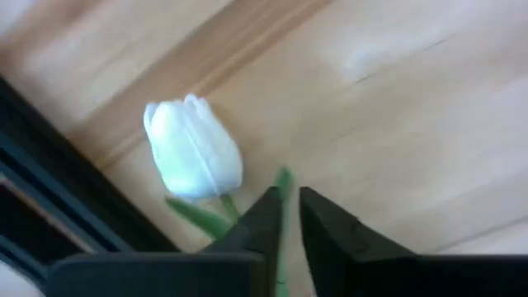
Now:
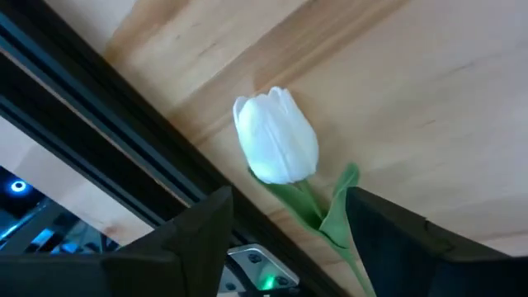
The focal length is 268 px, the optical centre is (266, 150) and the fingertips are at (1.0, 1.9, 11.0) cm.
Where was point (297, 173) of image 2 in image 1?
[223, 181]
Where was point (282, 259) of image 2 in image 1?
out of view
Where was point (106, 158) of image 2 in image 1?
out of view
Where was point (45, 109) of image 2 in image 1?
out of view
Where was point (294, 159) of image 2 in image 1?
[218, 164]
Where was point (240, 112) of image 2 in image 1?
[153, 116]
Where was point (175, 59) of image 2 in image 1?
[78, 67]
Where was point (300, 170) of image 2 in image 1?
[227, 178]
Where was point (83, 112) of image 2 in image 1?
out of view
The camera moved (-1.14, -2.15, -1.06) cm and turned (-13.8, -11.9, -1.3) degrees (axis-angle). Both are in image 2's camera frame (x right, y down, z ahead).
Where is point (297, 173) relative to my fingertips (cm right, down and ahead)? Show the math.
In image 1: (223, 181)
Lens distortion: small
Corrected for the turn = (223, 181) rotated by (13.8, 11.9, 1.3) degrees = (279, 116)
Disparity in y = 116 - 173 = -57 px
Pixels from centre = 116 - 150 = -34 px
Depth = (focal length · move down - pixels from centre · move ahead) / disparity = (268 · (-2.15) - (-34) · (-1.06)) / (-57) = (-576.2 - 36.04) / (-57) = -612.24 / (-57) = 10.7 cm
Right of the camera = (x - centre x) · depth / focal length = (297 - 266) · 10.7 / 268 = 1.2 cm
Down from the camera = (y - centre y) · depth / focal length = (173 - 150) · 10.7 / 268 = 0.9 cm
Offset = (right, down, depth) - fingertips = (1.2, 0.9, 10.7) - (1.0, 1.9, 11.0) = (0.2, -1.0, -0.3) cm
Between the fingers? maybe
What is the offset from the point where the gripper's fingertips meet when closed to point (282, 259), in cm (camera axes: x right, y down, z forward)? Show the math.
In image 1: out of view, so can't triangulate
Depth by eye ≈ 17.9 cm
Right of the camera = (x - centre x) · depth / focal length = (282 - 266) · 17.9 / 268 = 1.1 cm
Down from the camera = (y - centre y) · depth / focal length = (259 - 150) · 17.9 / 268 = 7.3 cm
Offset = (right, down, depth) - fingertips = (1.1, 7.3, 17.9) - (1.0, 1.9, 11.0) = (0.1, 5.4, 6.9) cm
Between the fingers? no
